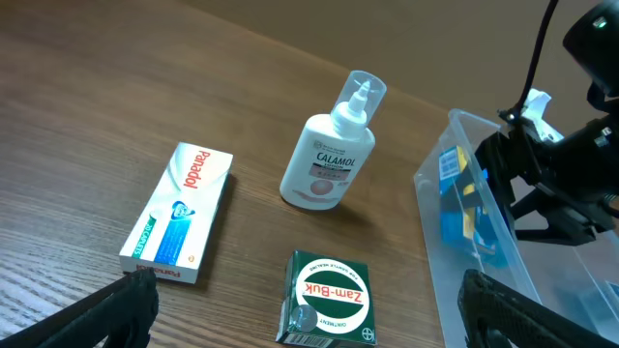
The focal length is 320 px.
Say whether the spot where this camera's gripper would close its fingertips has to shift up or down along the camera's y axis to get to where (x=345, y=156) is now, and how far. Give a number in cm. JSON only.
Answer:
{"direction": "up", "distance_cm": 4.9}

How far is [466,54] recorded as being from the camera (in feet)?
1.77

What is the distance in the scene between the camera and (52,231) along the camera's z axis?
22.0cm

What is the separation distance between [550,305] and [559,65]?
0.42 m

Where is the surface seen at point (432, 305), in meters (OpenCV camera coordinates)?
(0.110, 0.118, 0.280)

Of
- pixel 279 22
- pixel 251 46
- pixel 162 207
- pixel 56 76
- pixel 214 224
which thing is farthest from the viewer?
pixel 279 22

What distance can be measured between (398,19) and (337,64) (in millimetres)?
128

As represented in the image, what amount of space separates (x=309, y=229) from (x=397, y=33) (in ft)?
1.34

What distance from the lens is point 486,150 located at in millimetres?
286

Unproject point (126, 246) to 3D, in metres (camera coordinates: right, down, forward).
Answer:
(-0.122, 0.047, 0.206)

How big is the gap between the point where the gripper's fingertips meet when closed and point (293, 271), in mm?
145

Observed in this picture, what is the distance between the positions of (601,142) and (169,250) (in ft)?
1.06

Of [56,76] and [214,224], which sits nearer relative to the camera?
[214,224]

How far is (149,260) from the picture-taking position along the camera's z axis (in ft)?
0.67

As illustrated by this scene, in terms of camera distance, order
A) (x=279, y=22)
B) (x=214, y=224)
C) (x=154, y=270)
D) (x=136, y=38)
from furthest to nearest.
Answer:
(x=279, y=22) → (x=136, y=38) → (x=214, y=224) → (x=154, y=270)

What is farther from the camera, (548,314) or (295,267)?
(295,267)

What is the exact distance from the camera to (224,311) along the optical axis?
0.22 metres

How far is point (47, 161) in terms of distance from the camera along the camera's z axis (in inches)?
10.11

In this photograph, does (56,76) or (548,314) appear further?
(56,76)

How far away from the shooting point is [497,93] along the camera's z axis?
0.57 meters

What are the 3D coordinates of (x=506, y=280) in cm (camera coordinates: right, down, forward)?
(13.3, 7.2, 21.1)

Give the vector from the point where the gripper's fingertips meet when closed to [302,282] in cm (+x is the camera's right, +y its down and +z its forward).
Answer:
(-0.5, 4.4, 13.2)

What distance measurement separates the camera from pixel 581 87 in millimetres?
538

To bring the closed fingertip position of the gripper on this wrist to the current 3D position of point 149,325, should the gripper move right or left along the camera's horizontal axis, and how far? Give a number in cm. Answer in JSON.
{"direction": "left", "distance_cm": 4.7}

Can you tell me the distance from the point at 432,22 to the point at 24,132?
0.56m

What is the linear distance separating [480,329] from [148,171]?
27.9cm

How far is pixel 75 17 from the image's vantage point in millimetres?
417
